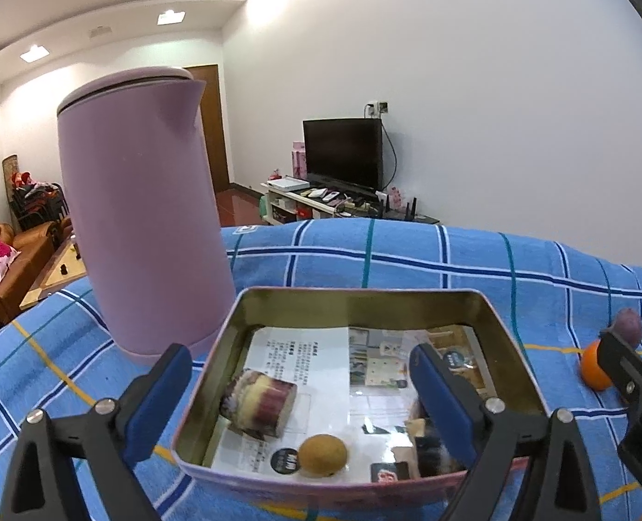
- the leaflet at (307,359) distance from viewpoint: 212 millimetres
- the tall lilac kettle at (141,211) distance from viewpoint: 160 millimetres
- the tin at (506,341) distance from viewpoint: 163 millimetres
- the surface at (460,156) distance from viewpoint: 1264 millimetres
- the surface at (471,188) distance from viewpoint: 1275 millimetres
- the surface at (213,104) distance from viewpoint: 3551 millimetres
